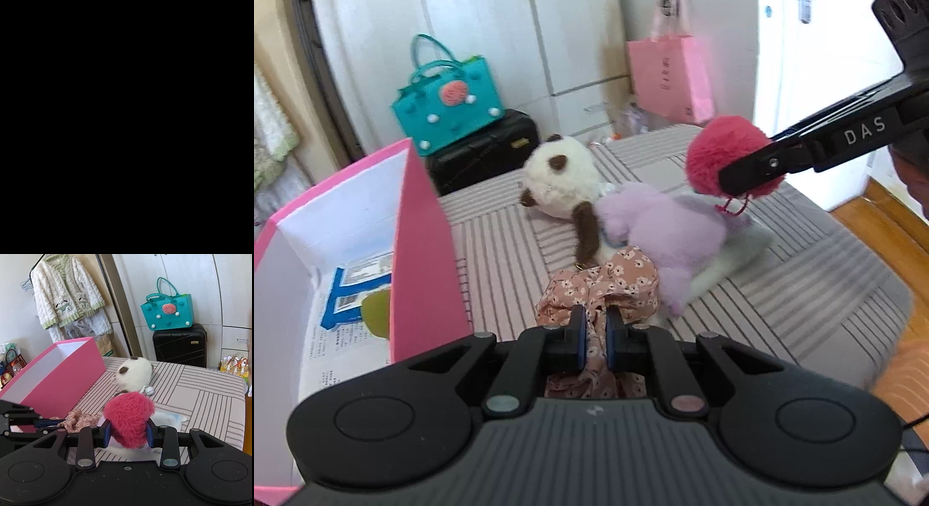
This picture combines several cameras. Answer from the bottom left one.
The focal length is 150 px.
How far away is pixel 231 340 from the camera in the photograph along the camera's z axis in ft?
2.63

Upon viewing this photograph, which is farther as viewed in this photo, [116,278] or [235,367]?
[116,278]

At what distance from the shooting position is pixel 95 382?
37.6 centimetres

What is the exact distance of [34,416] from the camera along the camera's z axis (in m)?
0.19

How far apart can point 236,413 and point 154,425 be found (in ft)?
0.60

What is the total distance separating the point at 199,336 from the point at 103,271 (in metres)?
0.69

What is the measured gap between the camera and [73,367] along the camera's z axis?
31.2cm

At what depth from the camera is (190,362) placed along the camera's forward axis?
85.2 cm

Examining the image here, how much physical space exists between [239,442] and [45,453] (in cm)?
24.1

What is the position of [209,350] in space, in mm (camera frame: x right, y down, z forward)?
(622, -231, 946)

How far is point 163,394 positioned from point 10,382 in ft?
1.38

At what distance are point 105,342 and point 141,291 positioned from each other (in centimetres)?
55.9

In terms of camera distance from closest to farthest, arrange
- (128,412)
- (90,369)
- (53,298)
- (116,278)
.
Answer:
1. (128,412)
2. (90,369)
3. (53,298)
4. (116,278)

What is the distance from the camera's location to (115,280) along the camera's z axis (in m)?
1.05

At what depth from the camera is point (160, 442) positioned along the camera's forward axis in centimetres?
9.9

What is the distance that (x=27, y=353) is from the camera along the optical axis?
1.24m

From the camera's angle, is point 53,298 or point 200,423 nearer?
point 200,423

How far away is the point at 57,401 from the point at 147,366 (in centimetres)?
20.3

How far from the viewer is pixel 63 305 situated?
0.88 meters

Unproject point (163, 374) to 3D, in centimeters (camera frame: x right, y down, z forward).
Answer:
(8.8, -1.3, 32.9)

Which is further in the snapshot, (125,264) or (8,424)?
(125,264)

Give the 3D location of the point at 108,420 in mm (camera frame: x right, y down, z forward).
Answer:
(-17, 39, 135)

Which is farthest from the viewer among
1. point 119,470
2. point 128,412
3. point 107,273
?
point 107,273
